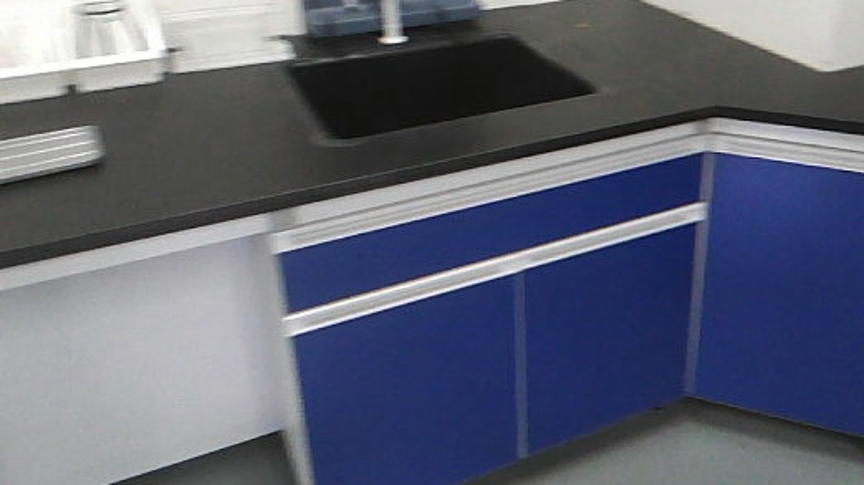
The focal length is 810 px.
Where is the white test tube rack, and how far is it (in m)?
(24, 156), 1.211 m
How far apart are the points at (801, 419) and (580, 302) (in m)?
0.589
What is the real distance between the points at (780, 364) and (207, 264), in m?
1.135
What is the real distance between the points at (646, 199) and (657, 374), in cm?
42.6
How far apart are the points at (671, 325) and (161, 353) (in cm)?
99.1
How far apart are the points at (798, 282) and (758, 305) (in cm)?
8.8
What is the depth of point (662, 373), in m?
1.684
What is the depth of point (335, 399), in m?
1.337
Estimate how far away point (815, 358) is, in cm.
160.7
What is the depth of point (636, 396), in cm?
167.7
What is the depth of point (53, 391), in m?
1.475
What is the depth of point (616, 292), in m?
1.523
